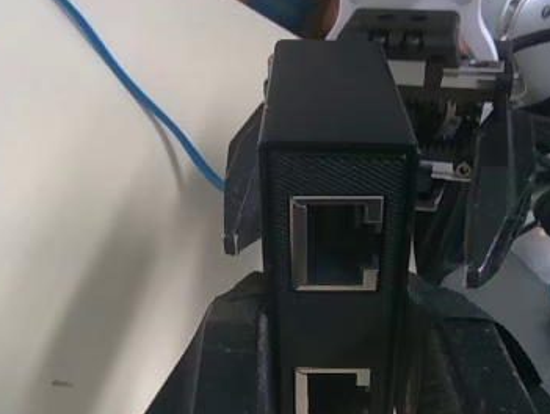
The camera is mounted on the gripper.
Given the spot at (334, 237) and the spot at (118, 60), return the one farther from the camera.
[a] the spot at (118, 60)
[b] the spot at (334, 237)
[a]
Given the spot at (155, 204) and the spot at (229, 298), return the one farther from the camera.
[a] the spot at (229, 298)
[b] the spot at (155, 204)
[b]
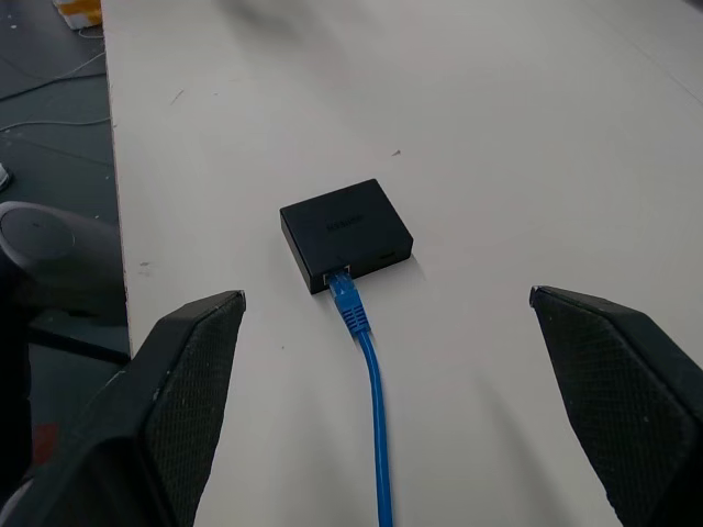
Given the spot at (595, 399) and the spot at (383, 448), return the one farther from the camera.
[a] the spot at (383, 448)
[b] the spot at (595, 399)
[a]
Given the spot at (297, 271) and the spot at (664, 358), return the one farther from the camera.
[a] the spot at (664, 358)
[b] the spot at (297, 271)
[b]
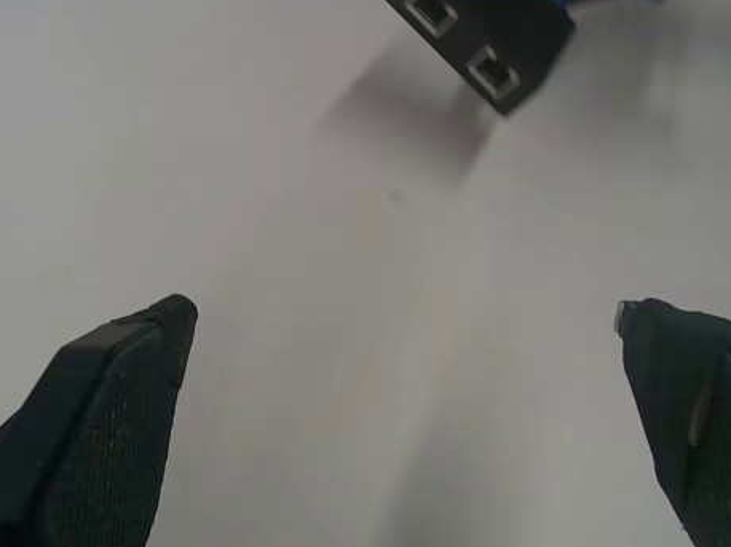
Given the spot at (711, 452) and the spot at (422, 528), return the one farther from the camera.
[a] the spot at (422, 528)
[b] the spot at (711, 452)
[a]
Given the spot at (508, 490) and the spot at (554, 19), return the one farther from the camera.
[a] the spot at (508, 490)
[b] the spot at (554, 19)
[b]
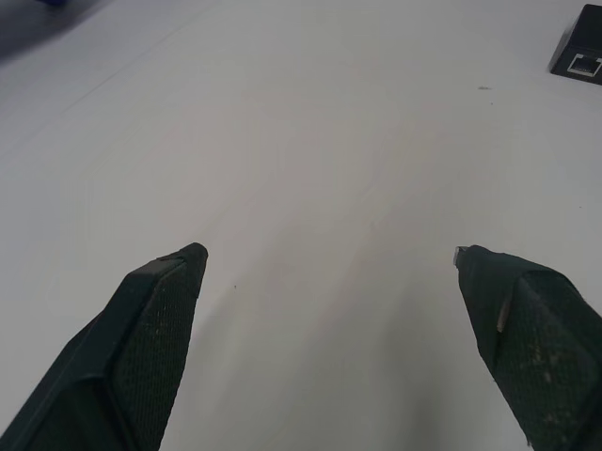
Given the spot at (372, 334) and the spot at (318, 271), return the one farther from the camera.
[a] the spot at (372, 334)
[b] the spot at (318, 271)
[b]
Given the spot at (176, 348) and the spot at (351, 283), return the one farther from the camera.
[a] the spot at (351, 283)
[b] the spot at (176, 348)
[a]
